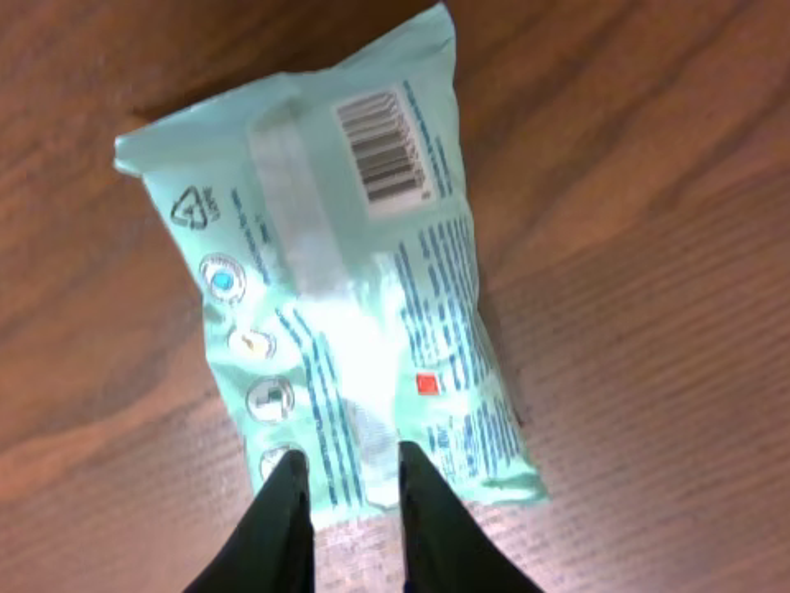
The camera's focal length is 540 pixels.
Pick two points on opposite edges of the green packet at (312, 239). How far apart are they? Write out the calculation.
True size ≈ 11.2 cm
Endpoints: (280, 74), (367, 515)
Size in the image = √((367 − 280)² + (515 − 74)²) = 449 px
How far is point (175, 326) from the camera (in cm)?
15.9
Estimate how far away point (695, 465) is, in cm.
16.3
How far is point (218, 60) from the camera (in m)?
0.137
